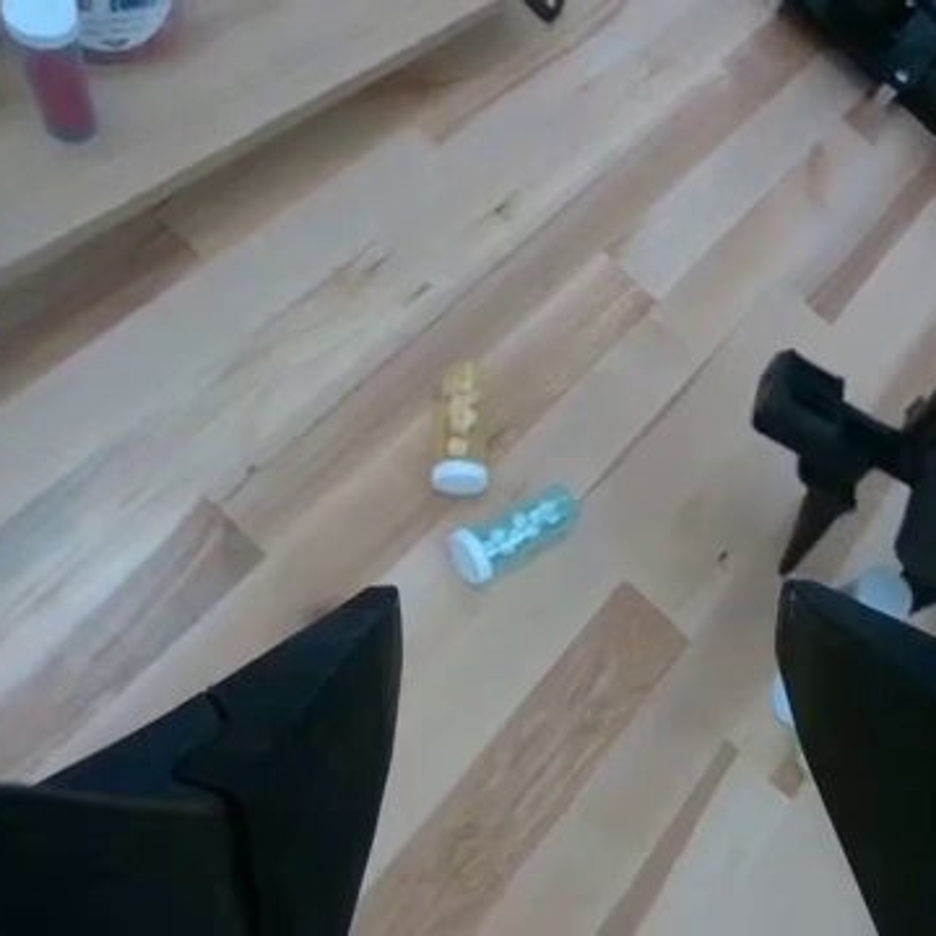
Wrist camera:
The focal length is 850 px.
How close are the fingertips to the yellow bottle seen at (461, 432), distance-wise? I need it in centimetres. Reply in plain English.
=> My estimate: 32.2 centimeters.
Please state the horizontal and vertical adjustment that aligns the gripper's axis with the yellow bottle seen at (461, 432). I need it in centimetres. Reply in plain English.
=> Go 3.7 centimeters to the left and 7.0 centimeters down.
